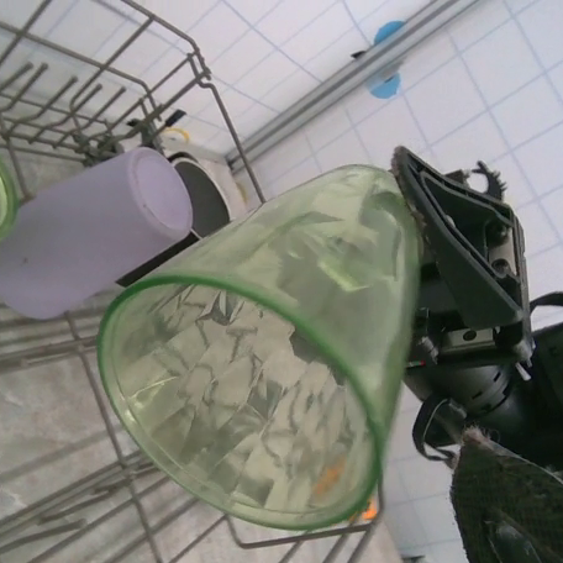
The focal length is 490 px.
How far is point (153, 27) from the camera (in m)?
0.523
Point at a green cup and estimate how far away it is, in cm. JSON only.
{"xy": [315, 324], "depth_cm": 10.3}
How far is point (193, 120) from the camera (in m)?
0.724
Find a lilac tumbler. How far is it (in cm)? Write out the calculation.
Position in the image: (96, 225)
Endpoints: (55, 185), (115, 280)
Size in the image = sqrt((115 - 55)^2 + (280 - 185)^2) = 112 px
Actual size ≈ 7.0 cm
Distance from the camera = focal length * actual size / size in the image = 490 * 7.0 / 112 = 30.6 cm
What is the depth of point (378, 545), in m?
0.672
